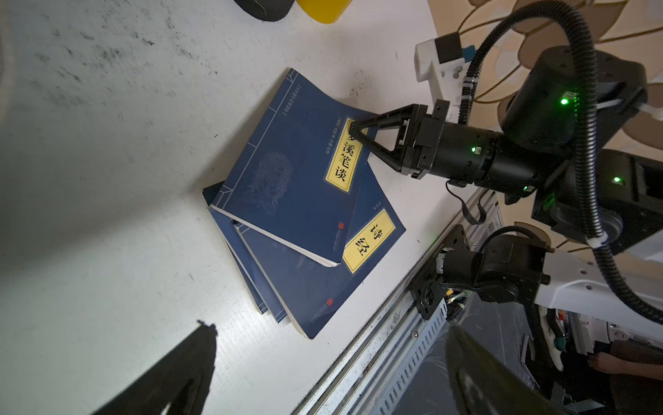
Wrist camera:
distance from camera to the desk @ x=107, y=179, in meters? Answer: 0.184 meters
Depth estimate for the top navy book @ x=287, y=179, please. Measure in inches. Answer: 9.0 inches
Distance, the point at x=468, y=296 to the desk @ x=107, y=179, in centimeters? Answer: 55.9 centimeters
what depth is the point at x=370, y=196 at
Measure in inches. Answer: 11.8 inches
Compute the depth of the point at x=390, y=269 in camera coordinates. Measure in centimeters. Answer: 35.8 centimeters
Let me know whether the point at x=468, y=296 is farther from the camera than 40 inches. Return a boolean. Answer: false
